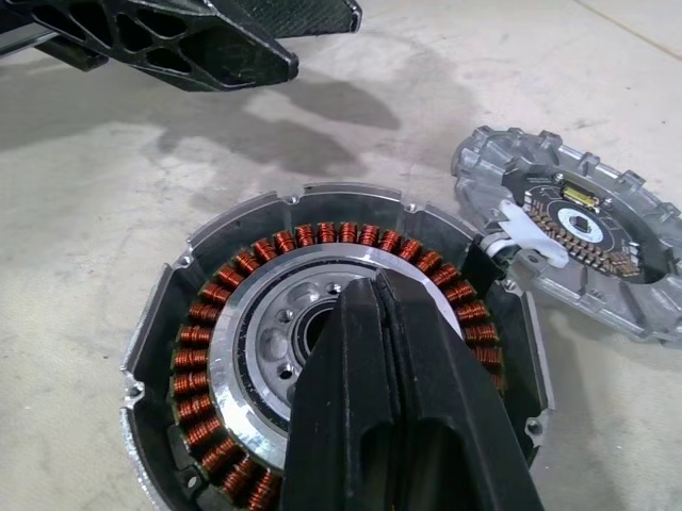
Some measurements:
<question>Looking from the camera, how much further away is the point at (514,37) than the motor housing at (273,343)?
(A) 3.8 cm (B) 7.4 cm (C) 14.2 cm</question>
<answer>C</answer>
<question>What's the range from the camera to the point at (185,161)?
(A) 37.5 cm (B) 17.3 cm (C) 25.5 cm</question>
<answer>B</answer>
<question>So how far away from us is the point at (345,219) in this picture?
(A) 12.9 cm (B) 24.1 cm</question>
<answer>A</answer>
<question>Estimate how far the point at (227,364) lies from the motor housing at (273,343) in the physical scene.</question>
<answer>1.2 cm</answer>
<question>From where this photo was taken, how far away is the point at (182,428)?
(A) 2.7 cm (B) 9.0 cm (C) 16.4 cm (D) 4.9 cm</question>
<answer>B</answer>
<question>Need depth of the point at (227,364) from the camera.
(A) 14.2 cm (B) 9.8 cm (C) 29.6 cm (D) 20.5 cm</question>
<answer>B</answer>
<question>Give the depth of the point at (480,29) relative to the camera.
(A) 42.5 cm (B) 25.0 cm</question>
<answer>B</answer>
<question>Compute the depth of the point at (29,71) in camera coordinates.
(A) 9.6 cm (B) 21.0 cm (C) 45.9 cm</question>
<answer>B</answer>
